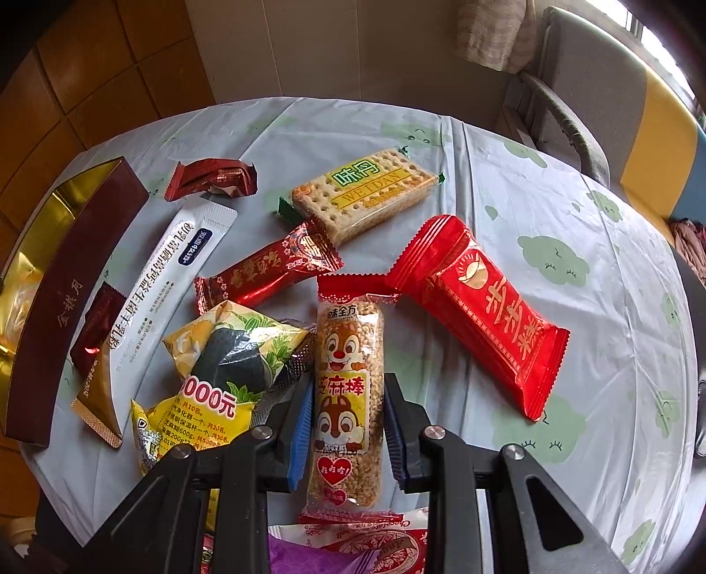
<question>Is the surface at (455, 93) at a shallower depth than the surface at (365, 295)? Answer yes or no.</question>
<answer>no</answer>
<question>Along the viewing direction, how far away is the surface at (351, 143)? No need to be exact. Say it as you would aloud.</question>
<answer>twenty-one centimetres</answer>
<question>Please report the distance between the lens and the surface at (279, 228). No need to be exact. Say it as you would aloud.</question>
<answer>seventeen centimetres</answer>
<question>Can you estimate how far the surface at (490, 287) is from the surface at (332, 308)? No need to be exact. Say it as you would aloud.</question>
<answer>eight centimetres</answer>
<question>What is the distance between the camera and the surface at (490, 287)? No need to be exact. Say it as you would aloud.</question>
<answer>twelve centimetres</answer>
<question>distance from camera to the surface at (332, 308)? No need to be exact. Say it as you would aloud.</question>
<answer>twelve centimetres</answer>
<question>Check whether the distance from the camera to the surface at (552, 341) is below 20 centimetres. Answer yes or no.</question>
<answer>yes</answer>
